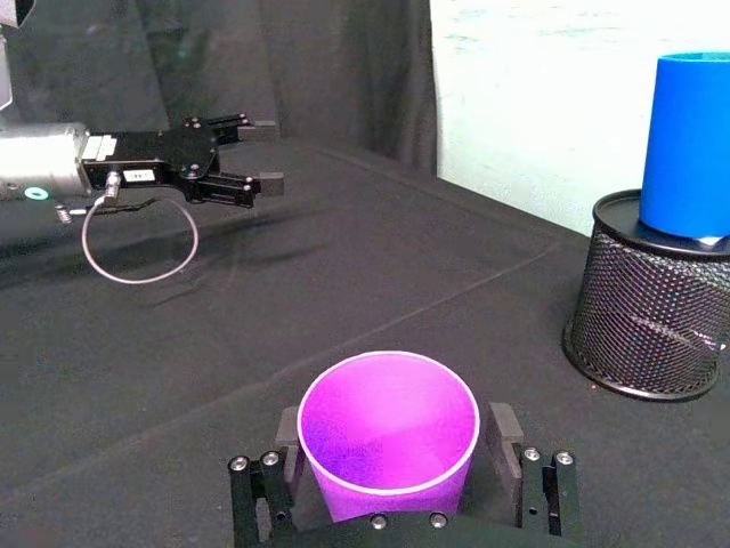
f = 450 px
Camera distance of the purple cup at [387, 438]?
around 174 millimeters

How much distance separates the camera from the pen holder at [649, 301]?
around 233 millimeters

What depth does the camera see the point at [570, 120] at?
around 702 millimeters

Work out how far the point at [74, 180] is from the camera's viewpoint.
around 331 millimeters

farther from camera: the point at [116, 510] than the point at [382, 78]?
no

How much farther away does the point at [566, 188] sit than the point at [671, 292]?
around 524 millimeters

